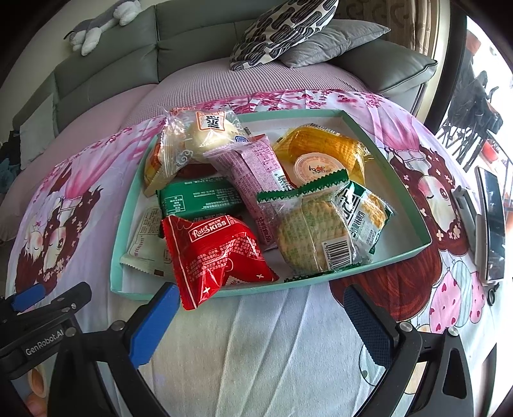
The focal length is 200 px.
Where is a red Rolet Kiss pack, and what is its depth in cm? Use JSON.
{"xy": [214, 253], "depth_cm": 12.0}
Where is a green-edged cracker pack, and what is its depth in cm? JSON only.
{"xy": [324, 227], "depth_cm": 12.5}
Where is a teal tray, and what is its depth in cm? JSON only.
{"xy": [397, 190], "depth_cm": 17.4}
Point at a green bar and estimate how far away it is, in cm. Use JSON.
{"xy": [199, 197], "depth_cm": 16.2}
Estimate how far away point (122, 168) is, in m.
0.260
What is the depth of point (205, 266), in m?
0.116
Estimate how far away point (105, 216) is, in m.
0.210
